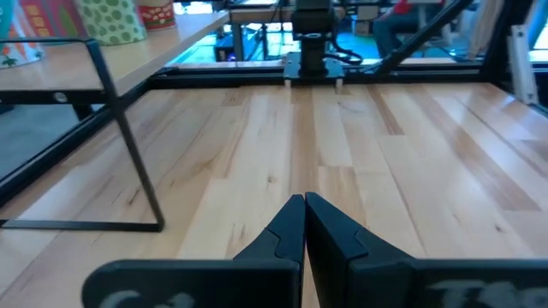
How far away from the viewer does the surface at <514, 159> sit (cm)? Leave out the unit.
35.8

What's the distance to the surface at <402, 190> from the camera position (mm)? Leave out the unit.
318

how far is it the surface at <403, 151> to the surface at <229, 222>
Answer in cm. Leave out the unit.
25.7

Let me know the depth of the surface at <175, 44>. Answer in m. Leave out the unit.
0.310

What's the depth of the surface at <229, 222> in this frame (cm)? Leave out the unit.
28.7

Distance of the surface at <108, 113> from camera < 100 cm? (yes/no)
Yes

